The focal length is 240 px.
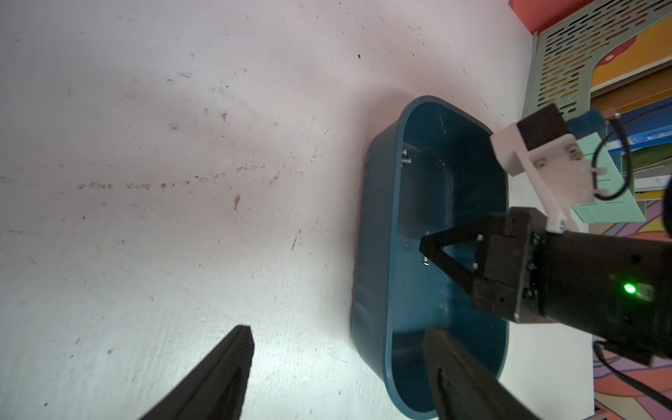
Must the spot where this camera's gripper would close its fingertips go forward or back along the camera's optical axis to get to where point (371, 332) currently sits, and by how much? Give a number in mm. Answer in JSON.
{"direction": "forward", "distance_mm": 86}

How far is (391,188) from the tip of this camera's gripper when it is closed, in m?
0.119

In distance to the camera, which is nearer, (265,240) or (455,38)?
(265,240)

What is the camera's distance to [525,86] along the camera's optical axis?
447 millimetres

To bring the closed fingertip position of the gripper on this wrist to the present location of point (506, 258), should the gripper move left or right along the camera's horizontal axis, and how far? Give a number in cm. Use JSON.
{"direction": "right", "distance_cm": 11.2}

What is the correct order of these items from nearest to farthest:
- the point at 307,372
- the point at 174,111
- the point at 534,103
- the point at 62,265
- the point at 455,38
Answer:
the point at 62,265
the point at 174,111
the point at 307,372
the point at 455,38
the point at 534,103

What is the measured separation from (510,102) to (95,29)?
534 millimetres

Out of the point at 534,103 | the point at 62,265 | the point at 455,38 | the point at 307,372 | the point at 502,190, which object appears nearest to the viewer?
the point at 62,265

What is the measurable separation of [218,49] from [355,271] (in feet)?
0.690

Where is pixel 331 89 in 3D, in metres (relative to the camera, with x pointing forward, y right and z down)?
(0.230, -0.005, -0.107)

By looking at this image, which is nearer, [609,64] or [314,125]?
[314,125]

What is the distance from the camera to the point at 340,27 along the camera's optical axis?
0.794 feet

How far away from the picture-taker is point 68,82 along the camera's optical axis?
0.140 metres

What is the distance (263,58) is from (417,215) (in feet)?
0.702

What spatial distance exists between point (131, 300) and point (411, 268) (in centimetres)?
24.2

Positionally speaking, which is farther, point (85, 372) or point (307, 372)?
point (307, 372)

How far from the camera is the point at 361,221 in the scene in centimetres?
23.3

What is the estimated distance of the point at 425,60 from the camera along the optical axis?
0.304m

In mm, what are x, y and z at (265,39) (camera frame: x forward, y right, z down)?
(202, -61, -134)

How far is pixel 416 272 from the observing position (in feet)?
0.870

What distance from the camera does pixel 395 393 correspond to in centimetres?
16.1

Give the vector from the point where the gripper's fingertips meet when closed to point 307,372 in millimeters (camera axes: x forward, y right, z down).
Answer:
(102, -25, 81)

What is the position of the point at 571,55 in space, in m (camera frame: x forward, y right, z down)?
(0.410, 0.411, -0.247)

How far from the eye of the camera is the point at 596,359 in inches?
21.03

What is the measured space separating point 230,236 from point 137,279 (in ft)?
0.191

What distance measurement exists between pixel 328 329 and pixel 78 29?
0.264m

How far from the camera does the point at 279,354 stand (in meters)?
0.187
